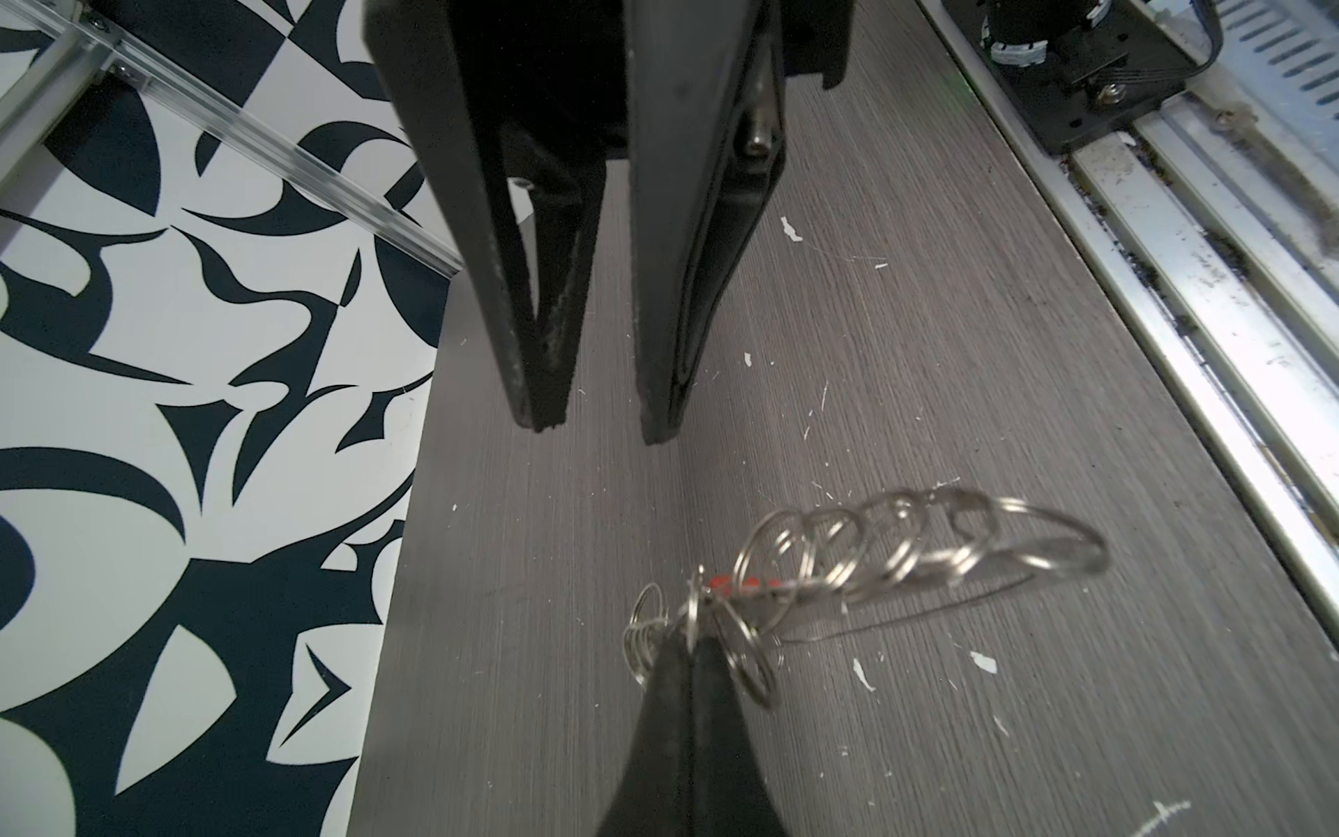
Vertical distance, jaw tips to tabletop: 20.9 centimeters.
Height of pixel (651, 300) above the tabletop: 24.1 centimeters.
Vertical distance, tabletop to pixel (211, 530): 16.5 centimeters.
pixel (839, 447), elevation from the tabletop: 0.0 centimeters.
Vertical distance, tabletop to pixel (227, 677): 11.7 centimeters.
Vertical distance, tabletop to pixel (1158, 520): 0.0 centimeters.
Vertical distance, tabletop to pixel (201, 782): 11.1 centimeters.
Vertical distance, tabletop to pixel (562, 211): 23.9 centimeters.
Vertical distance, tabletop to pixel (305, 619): 6.5 centimeters.
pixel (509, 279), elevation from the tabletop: 25.4 centimeters.
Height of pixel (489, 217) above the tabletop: 26.2 centimeters.
